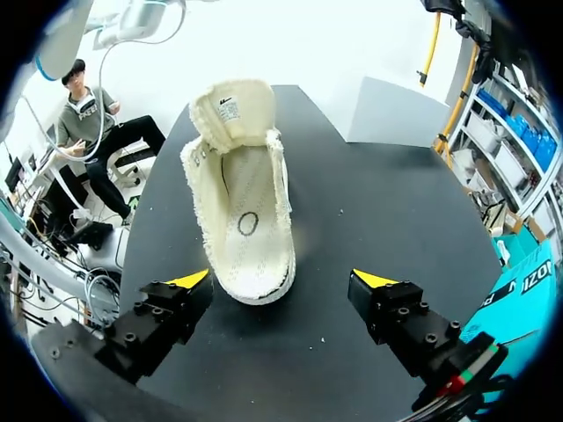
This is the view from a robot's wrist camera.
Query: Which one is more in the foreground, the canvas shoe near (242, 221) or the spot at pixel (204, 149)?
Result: The spot at pixel (204, 149)
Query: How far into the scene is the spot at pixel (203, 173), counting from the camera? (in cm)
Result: Approx. 16.4 centimetres
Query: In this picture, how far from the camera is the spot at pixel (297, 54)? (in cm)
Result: Approx. 105.7 centimetres
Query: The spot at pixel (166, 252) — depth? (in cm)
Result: Approx. 19.0 centimetres
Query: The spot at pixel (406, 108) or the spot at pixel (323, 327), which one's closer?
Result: The spot at pixel (323, 327)
